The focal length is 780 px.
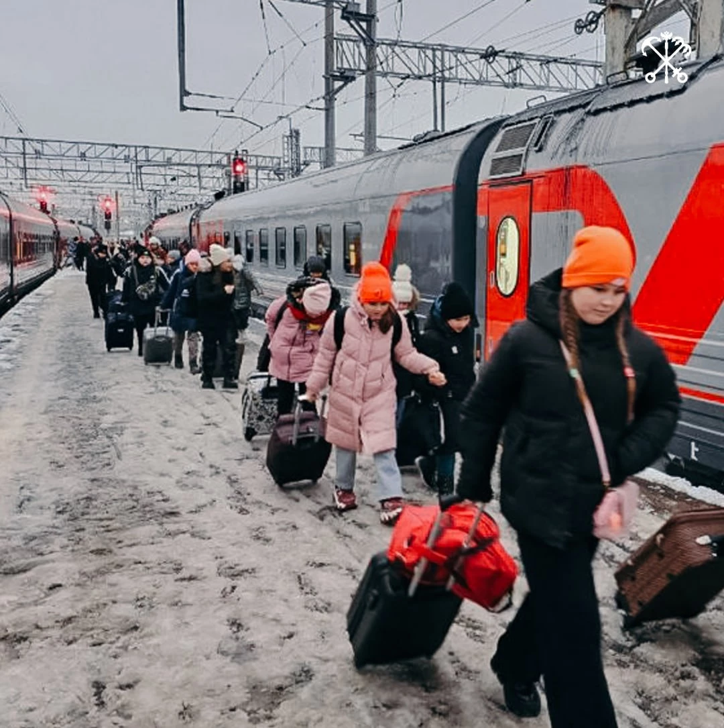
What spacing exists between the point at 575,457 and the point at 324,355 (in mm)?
2910

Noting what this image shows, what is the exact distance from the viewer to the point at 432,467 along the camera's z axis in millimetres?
5863

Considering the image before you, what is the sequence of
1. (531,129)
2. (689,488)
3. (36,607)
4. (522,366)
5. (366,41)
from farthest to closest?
(366,41) → (531,129) → (689,488) → (36,607) → (522,366)

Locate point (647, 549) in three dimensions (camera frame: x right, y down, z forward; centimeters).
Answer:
(132, 86, 362)

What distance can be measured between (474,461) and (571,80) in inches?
1015

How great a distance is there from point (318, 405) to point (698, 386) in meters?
4.11

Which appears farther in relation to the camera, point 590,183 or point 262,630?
point 590,183

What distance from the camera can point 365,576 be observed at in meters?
3.29

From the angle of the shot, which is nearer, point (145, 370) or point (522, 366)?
point (522, 366)

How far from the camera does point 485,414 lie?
259 centimetres

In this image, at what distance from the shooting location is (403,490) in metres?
5.84

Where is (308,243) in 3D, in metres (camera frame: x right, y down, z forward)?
(-0.93, -2.08, 13.55)

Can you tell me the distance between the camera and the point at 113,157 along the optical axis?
152 ft

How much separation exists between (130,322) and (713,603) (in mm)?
10591

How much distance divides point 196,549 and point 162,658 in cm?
123

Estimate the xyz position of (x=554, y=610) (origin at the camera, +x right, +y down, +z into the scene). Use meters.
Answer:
(0.61, 0.78, 2.48)

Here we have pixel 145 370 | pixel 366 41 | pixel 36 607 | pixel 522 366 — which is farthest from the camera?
pixel 366 41

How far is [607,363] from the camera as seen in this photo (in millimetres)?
2412

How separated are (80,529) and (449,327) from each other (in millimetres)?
2724

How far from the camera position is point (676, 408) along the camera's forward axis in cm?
252

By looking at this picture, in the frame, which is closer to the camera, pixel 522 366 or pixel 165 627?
pixel 522 366

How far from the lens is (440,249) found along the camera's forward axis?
868 centimetres

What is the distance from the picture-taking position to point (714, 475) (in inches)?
205
